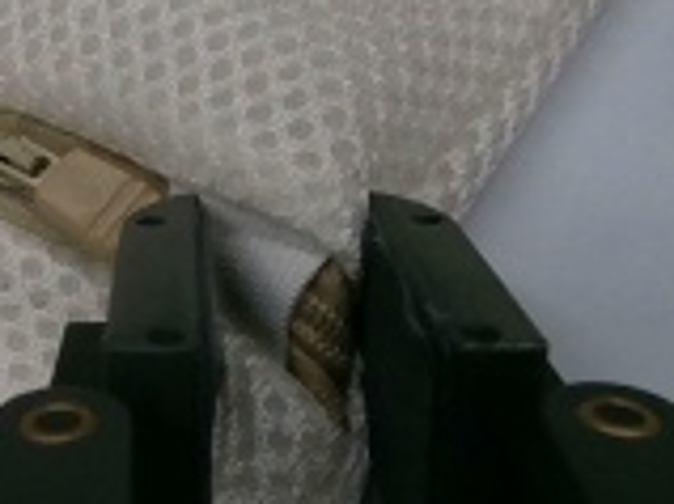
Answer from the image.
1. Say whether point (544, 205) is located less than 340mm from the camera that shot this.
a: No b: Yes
b
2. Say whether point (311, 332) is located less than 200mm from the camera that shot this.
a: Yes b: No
a
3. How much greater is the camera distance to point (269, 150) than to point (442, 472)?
26mm
